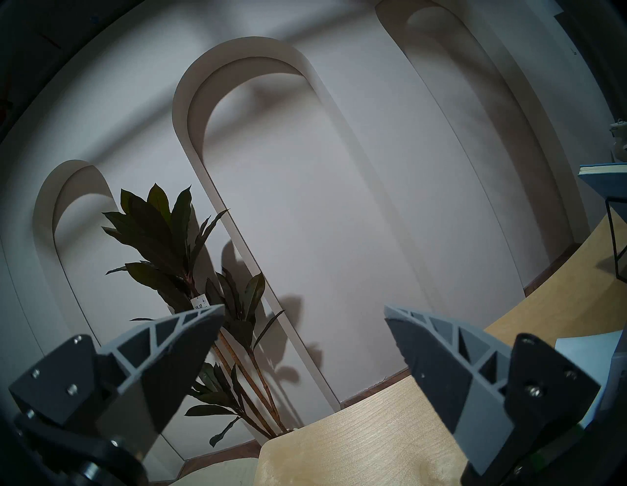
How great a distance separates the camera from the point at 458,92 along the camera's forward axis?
4.416ft

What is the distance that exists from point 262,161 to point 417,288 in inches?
46.58

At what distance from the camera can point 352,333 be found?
140.1cm

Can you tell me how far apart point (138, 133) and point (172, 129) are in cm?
21.4

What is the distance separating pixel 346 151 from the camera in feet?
4.431

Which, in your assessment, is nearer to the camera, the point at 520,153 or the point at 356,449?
the point at 356,449

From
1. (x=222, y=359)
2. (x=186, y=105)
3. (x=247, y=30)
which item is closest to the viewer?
(x=222, y=359)

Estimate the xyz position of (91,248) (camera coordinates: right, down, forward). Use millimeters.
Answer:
(-1419, 45, 1368)

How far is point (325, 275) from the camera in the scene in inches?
54.71

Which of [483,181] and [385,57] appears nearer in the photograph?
[385,57]

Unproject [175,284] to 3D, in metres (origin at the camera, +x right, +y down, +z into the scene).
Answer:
(-0.571, 0.186, 0.994)

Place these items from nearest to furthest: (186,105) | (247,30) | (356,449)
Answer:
(356,449)
(247,30)
(186,105)

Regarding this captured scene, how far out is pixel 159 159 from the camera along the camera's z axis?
3.840 ft

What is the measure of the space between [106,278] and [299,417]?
58.01 inches

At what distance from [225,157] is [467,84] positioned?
1.626 metres

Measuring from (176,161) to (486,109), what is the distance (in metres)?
1.919

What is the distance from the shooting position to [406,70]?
3.780 ft

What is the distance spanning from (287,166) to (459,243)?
1038mm

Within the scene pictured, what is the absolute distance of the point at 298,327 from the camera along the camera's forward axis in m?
1.407

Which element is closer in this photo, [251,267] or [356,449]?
[356,449]

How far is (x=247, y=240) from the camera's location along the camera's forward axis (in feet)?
4.555

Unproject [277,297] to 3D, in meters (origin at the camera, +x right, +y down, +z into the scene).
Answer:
(-0.178, 0.332, 1.400)

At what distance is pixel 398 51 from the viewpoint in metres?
1.146
